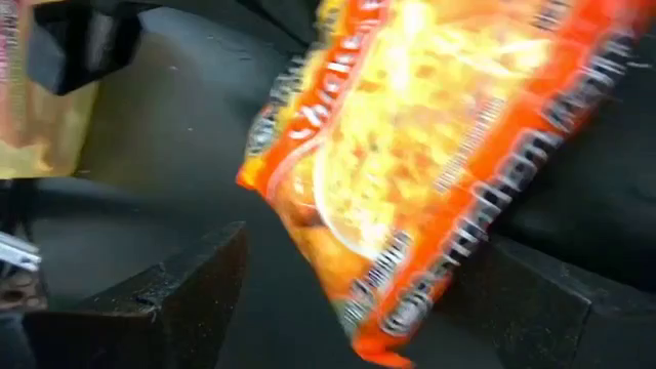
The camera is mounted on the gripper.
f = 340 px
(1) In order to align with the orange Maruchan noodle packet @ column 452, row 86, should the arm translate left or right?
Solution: right
